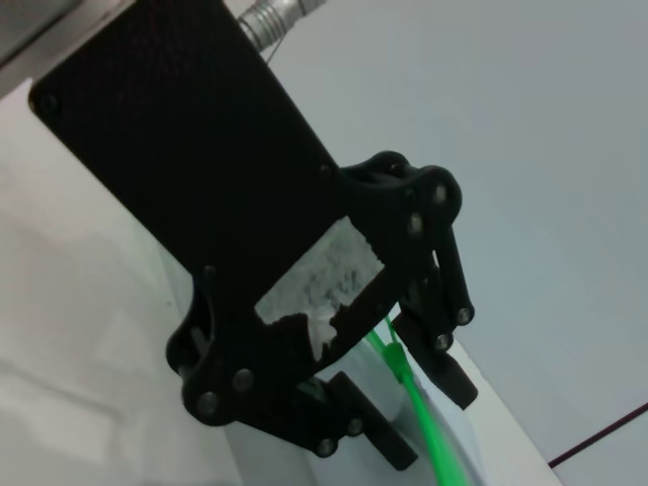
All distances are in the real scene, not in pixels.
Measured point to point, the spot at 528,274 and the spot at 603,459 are 4.8 inches apart.
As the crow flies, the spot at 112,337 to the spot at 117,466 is 2.5 inches.
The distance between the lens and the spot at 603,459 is 15.2 inches.
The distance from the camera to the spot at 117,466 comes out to 10.0 inches.
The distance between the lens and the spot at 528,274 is 16.2 inches.
